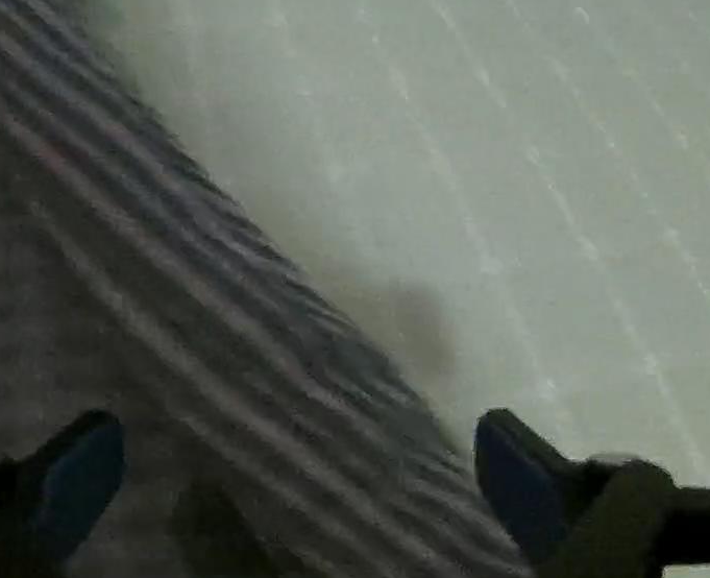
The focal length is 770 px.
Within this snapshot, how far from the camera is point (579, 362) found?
0.219 metres

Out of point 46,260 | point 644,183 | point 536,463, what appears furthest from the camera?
point 644,183

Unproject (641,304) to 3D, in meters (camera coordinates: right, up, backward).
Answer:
(0.091, -0.006, -0.236)

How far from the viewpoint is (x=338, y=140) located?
26.2 centimetres

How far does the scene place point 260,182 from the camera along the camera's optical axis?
0.245 meters

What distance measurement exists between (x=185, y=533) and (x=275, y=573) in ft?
0.075

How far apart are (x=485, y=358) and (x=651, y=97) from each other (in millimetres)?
164

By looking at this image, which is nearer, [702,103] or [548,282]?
[548,282]

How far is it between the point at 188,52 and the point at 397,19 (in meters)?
0.092

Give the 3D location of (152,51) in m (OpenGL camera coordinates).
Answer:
(-0.077, 0.090, -0.280)

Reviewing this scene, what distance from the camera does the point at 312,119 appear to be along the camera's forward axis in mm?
267

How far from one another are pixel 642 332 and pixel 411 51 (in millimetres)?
146

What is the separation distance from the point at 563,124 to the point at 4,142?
20.0 cm

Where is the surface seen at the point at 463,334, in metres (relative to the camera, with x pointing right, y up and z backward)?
(0.031, -0.013, -0.220)

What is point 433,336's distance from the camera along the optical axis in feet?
0.716

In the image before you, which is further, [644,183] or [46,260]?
[644,183]

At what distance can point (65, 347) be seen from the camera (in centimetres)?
19.6

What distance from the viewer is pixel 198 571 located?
167 millimetres

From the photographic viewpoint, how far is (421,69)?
0.967 feet

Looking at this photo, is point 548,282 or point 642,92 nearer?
point 548,282

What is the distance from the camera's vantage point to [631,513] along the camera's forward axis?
3.19 inches

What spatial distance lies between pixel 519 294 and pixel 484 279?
1.2cm

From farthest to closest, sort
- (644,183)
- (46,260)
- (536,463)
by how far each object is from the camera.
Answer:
1. (644,183)
2. (46,260)
3. (536,463)
